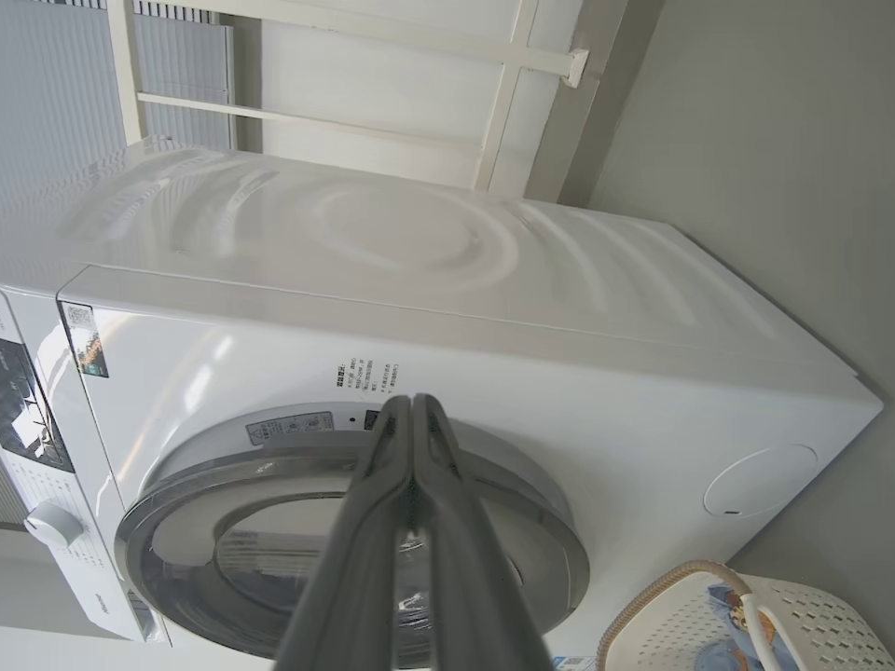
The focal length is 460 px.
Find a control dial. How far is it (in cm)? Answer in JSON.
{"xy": [52, 525], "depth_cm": 45.9}
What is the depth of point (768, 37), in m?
0.57
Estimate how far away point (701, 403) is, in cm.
34.6
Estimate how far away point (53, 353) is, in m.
0.34
